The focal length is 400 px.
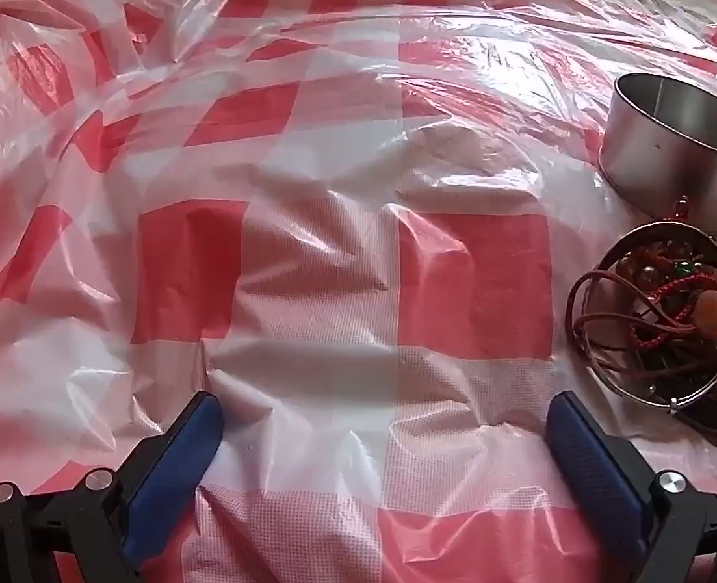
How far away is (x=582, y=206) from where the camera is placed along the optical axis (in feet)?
0.499

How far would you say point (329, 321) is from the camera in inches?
4.72

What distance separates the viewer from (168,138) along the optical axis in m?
0.197

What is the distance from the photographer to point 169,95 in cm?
24.0

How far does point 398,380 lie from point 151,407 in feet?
0.271

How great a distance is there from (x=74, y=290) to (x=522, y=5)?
1.838ft

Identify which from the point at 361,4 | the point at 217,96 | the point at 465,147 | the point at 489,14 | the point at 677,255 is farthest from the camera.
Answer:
the point at 361,4

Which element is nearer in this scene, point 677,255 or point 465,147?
point 677,255

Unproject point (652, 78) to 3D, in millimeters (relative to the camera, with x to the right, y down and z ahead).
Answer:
(179, -131, 171)

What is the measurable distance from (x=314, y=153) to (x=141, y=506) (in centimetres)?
14.0

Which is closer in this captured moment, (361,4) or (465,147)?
(465,147)

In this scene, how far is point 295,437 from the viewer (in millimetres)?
100

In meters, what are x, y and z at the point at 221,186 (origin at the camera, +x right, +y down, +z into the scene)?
(-0.057, -0.043, 0.154)

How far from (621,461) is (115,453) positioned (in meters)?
0.142

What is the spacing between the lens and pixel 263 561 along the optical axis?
7.6 centimetres

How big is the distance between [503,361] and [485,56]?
0.246 m

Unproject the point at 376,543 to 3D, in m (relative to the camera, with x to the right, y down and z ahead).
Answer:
(0.003, 0.055, 0.075)

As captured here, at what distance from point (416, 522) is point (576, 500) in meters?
0.041

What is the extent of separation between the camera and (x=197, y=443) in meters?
0.094

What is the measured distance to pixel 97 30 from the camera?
25.2cm

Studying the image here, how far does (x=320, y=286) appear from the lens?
0.126 m

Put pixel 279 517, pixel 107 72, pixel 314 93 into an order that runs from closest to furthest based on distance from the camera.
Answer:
pixel 279 517 → pixel 314 93 → pixel 107 72

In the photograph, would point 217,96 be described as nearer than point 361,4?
Yes
